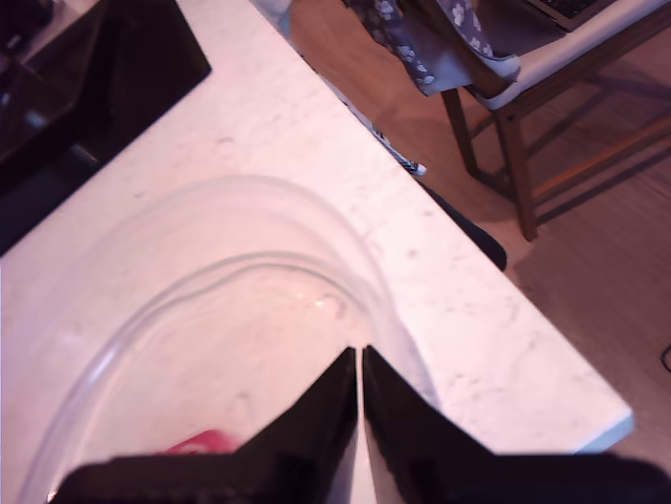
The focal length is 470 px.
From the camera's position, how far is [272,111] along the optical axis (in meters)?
0.379

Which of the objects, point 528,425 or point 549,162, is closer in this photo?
point 528,425

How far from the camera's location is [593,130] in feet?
3.878

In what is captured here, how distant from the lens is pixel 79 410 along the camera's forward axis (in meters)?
0.309

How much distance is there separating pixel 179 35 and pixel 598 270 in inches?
35.19

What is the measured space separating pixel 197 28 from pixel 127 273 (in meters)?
0.344

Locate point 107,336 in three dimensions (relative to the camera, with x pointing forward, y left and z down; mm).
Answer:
(335, 169, 53)

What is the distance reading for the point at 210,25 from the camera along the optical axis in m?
0.546

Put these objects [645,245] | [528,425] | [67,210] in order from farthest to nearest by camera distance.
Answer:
[645,245], [67,210], [528,425]

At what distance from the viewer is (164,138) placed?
0.452 metres

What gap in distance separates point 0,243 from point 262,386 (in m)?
0.431

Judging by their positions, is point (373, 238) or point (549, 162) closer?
point (373, 238)

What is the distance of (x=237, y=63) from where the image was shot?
45.5 cm

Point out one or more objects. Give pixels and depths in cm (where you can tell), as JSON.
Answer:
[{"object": "wooden chair", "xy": [524, 85]}, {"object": "lid", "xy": [242, 316], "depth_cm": 27.7}, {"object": "counter", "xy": [316, 117], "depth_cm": 34.5}]

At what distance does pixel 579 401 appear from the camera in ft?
0.556

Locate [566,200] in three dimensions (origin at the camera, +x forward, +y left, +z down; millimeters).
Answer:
(1117, -514, -145)

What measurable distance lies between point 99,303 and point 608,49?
0.809m

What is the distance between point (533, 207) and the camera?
1.055 meters
